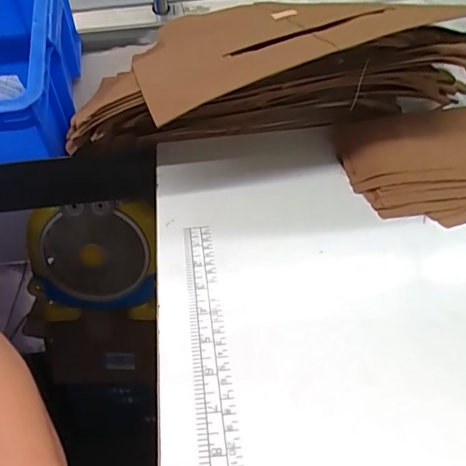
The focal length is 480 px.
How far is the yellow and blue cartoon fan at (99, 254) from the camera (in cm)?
81.3
